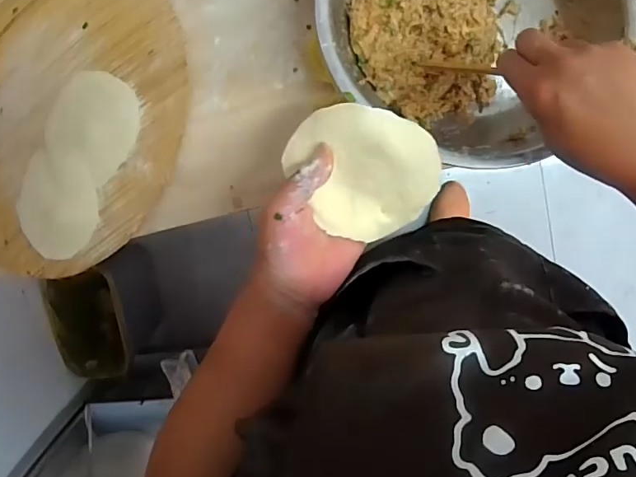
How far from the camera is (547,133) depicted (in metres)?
0.292

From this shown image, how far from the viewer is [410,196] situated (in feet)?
1.299

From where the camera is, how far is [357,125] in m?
0.359

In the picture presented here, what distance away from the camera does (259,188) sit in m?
0.491

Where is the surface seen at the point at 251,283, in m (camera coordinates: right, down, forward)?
(-0.053, 0.035, 0.395)

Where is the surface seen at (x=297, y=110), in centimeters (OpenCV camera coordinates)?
(-2.3, -12.1, 47.6)

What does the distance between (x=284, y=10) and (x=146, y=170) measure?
0.206 metres

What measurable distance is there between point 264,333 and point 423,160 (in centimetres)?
17.8

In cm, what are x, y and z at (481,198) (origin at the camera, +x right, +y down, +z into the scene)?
(42.7, -10.6, 127.5)

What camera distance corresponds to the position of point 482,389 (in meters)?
0.228

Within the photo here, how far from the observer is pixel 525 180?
1.269 m

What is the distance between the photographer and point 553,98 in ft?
0.900

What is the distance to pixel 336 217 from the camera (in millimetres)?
402

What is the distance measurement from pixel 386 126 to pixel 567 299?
208mm

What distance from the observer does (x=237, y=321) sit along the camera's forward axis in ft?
1.277
